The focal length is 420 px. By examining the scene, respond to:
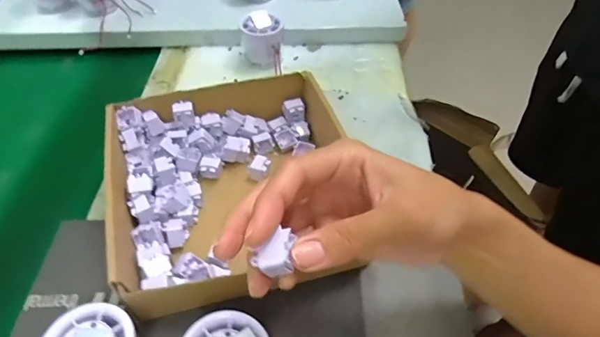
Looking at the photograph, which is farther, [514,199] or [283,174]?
[514,199]

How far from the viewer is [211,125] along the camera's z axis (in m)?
0.431

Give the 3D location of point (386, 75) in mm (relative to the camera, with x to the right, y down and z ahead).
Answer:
(113, -122, 549)

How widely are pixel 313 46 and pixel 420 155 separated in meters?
0.239

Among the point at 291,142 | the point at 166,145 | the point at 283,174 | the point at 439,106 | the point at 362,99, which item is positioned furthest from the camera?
the point at 439,106

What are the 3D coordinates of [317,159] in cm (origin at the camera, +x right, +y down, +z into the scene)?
(0.9, -0.5, 21.5)

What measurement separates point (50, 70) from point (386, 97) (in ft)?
1.578

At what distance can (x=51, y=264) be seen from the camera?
37.0 centimetres

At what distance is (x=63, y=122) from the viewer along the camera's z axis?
0.532m

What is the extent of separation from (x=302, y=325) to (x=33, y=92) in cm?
53.2

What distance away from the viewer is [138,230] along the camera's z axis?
1.135 ft

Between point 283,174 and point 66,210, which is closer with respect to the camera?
point 283,174

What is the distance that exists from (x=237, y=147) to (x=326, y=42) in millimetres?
259

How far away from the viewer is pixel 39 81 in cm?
60.9

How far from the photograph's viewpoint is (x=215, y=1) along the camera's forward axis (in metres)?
0.640

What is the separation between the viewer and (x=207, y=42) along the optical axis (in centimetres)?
59.5

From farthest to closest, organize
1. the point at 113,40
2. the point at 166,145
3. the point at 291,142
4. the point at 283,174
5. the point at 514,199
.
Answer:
the point at 514,199 → the point at 113,40 → the point at 291,142 → the point at 166,145 → the point at 283,174

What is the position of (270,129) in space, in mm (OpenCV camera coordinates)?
(-32, -43, 456)

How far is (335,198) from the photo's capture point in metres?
0.238

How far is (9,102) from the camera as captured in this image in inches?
23.70

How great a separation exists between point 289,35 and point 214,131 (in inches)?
9.04

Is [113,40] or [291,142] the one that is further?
[113,40]

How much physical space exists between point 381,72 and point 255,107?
0.635ft
